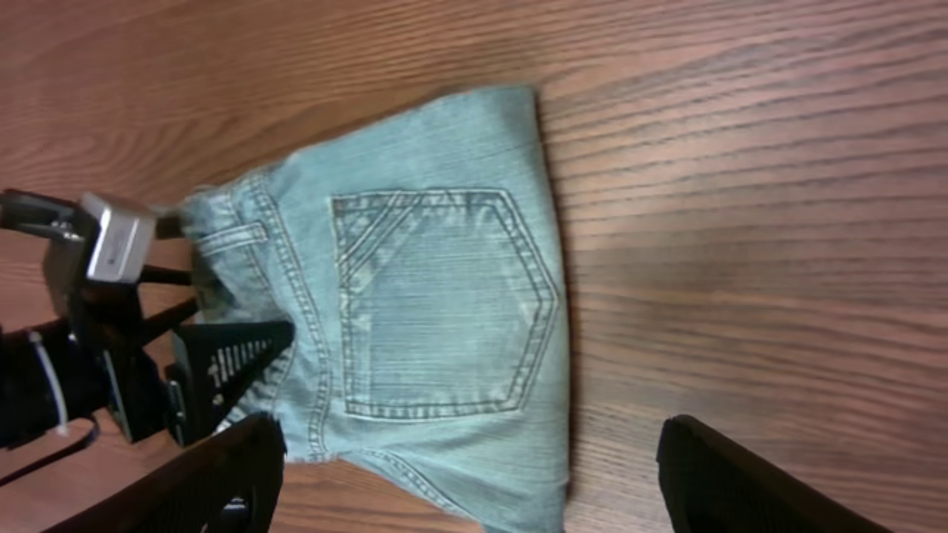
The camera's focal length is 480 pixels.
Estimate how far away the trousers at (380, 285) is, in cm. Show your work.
Physical span ≈ 22.9 cm
Edge pixels: (352, 132), (419, 494)
Span in pixels = √((419 − 352)² + (494 − 132)²) = 368 px
Distance = focal length × physical span / span in pixels = 480 × 22.9 / 368 = 29.9 cm
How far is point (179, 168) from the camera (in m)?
0.40
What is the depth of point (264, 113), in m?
0.35
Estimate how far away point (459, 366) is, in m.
0.28
